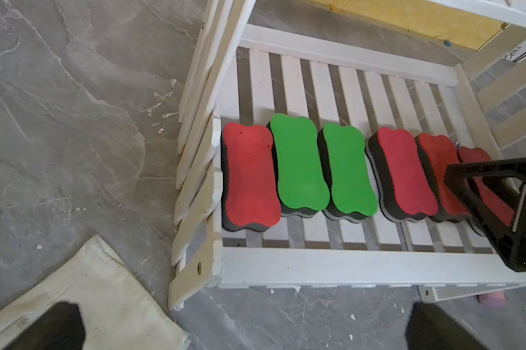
From end to end, how long is the green eraser located at column 305, row 194? [mm] Roughly is fine.
Measured end to end, the green eraser located at column 305, row 194 is approximately 71 mm.
